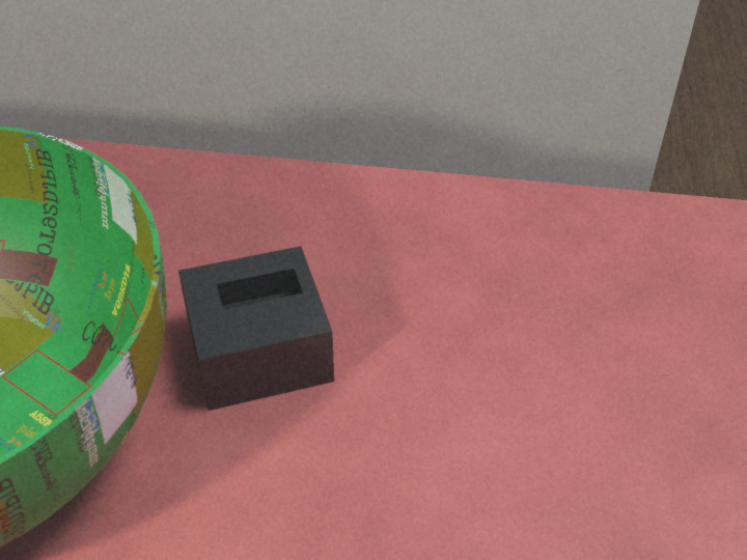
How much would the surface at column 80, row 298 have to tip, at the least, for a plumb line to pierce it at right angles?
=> 50 degrees
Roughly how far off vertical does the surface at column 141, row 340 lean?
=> 0 degrees
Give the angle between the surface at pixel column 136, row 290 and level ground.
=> 62 degrees
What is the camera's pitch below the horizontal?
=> 45 degrees
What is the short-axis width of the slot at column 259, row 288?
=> 19 millimetres
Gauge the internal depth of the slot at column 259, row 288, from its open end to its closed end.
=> 16 millimetres
